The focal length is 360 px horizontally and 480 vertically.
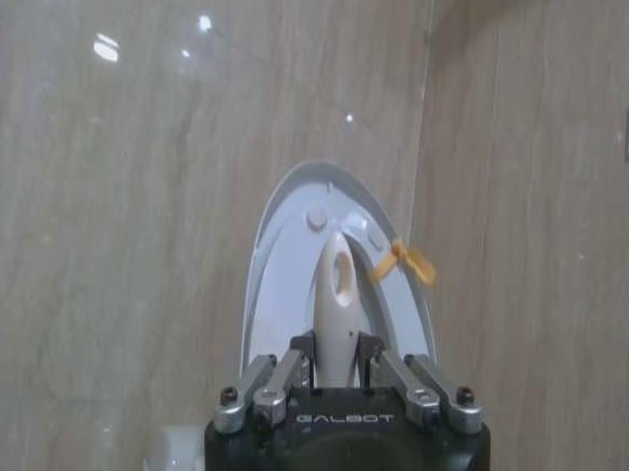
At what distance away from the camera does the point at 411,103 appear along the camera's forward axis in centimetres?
115.0

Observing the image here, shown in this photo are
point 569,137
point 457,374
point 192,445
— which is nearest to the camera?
point 192,445

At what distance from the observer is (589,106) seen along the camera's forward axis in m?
0.77

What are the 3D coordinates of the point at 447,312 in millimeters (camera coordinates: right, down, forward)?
(371, 162, 982)

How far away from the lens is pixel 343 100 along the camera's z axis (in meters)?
0.99

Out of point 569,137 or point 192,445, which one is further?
point 569,137

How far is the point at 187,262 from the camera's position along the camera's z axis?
74.9cm

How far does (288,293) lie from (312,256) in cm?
6.9

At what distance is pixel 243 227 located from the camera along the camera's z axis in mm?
825

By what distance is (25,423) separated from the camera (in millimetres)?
583

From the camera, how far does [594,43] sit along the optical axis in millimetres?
785

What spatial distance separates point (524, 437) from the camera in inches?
30.10

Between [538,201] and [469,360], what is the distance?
0.34 m

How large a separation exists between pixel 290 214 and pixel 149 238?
32.1 cm

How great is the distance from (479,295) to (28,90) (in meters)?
1.01

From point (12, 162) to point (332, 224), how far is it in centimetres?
54.2

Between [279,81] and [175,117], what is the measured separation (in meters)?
0.26

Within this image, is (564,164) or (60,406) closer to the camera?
(60,406)

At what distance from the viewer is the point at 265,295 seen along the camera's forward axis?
1.649 feet

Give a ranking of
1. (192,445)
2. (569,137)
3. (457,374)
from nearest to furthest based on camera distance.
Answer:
(192,445)
(569,137)
(457,374)

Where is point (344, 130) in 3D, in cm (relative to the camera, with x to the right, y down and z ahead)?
(8.4, -22.1, 99.2)

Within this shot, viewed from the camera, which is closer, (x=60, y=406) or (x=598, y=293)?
(x=60, y=406)

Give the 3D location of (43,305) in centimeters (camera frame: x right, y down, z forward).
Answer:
(-46.3, 9.0, 60.8)
